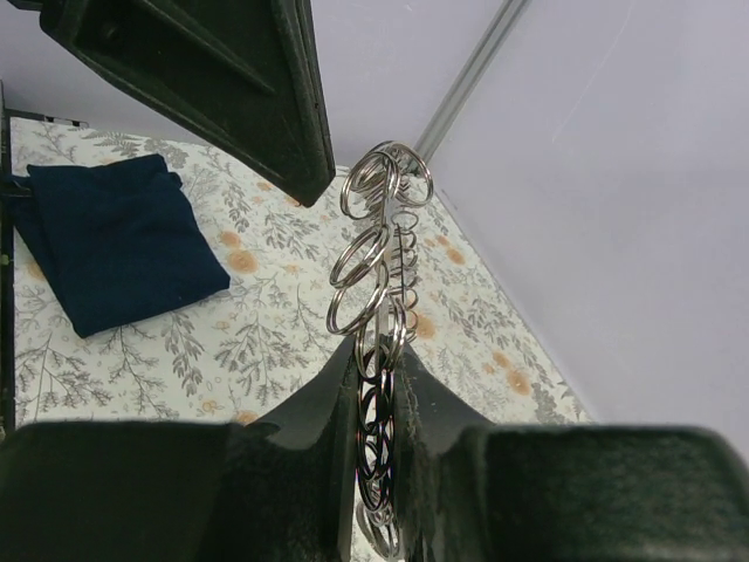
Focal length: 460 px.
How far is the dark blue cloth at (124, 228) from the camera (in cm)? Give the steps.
Real size ≈ 16.1 cm
Edge pixels: (42, 269), (185, 198)
Apparent size = √((185 - 42)² + (269 - 198)²) = 160 px
Distance from the camera = focal length × real size / apparent size = 460 × 16.1 / 160 = 46.3 cm
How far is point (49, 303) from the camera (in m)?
0.434
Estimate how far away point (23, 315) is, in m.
0.417
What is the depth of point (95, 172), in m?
0.523
